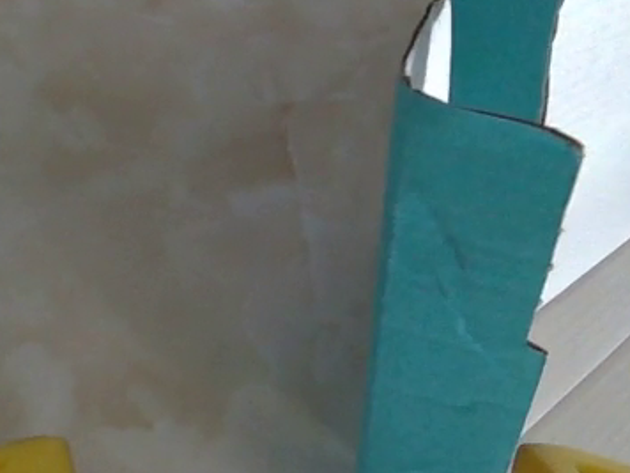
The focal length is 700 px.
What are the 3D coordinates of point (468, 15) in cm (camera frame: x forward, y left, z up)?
(11.8, -2.6, 3.8)

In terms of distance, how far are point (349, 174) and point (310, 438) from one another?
9.3 centimetres

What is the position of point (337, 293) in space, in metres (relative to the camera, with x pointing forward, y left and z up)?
(0.224, -0.007, -0.018)

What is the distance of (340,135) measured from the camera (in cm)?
25.3

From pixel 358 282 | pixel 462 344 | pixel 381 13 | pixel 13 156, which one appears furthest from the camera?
pixel 381 13

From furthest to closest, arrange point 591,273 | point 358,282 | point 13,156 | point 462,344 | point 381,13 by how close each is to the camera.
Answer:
1. point 381,13
2. point 591,273
3. point 358,282
4. point 13,156
5. point 462,344

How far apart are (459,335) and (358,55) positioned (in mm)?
175

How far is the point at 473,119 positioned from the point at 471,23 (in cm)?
2.6

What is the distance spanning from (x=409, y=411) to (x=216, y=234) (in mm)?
98

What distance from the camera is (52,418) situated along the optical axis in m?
0.176

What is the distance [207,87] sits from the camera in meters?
0.241

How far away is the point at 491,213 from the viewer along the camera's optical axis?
0.108 meters

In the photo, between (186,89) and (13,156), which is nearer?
(13,156)

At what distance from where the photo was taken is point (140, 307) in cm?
19.8

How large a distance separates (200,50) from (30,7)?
0.192ft

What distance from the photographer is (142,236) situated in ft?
0.680

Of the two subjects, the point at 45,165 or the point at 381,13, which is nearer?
the point at 45,165

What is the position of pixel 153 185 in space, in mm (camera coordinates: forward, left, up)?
(216, 51, 16)

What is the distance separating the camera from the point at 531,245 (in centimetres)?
10.9

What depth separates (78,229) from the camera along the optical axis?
201mm

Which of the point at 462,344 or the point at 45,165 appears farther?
the point at 45,165

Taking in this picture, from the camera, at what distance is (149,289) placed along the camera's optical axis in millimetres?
201

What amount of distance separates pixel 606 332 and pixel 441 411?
0.147 meters
